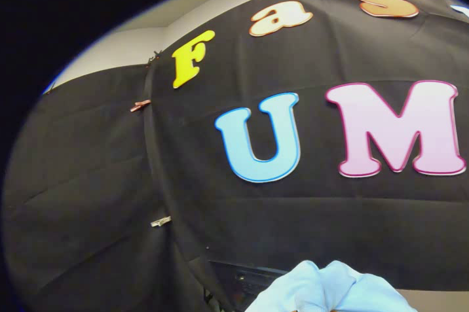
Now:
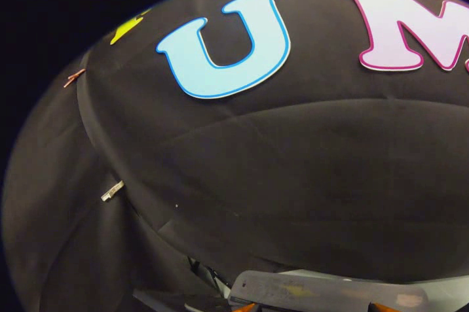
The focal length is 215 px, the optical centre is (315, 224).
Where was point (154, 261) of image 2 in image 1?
[176, 284]
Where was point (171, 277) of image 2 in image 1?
[185, 301]
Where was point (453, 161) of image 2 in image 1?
[402, 240]
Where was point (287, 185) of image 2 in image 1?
[289, 248]
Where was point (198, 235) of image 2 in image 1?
[218, 273]
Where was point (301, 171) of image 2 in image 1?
[299, 240]
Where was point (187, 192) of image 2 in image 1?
[220, 239]
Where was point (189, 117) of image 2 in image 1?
[233, 190]
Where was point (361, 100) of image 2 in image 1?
[339, 198]
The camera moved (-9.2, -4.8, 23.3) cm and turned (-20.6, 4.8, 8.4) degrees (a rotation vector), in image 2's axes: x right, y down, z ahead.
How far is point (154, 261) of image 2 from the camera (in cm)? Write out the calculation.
In image 1: (176, 284)
Lens distortion: too large to triangulate
Depth ≈ 73.2 cm
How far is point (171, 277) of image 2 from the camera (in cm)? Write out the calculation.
In image 1: (185, 301)
Lens distortion: too large to triangulate
Depth ≈ 82.8 cm
